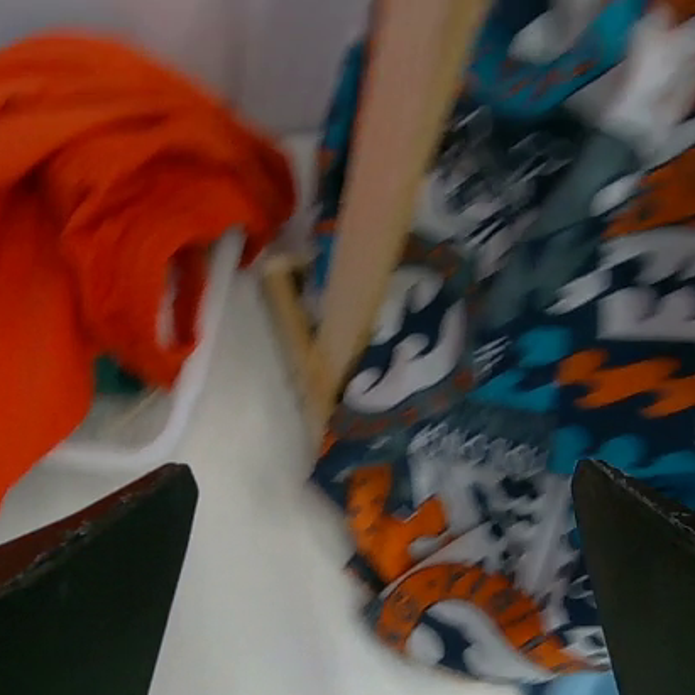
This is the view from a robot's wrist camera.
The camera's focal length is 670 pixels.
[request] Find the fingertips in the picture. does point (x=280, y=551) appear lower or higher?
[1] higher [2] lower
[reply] [2] lower
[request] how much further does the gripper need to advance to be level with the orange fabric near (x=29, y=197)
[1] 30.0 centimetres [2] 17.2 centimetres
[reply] [1] 30.0 centimetres
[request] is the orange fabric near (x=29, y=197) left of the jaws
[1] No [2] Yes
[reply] [2] Yes
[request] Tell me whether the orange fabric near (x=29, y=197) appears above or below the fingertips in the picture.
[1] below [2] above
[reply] [2] above
